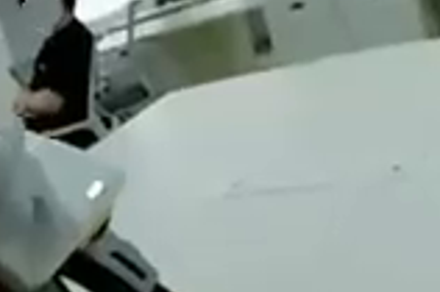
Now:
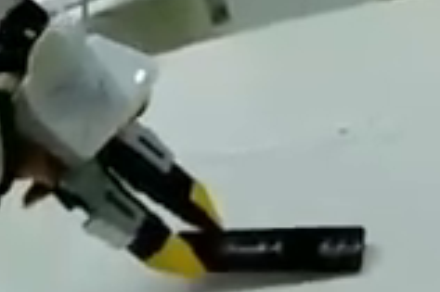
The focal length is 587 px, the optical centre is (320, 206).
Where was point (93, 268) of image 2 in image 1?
hidden
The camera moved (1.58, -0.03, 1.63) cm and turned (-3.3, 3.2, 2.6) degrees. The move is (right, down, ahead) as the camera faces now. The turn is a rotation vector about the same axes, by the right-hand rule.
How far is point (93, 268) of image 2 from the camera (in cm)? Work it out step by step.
Match in image 1: hidden, so can't triangulate
Depth ≈ 51.8 cm
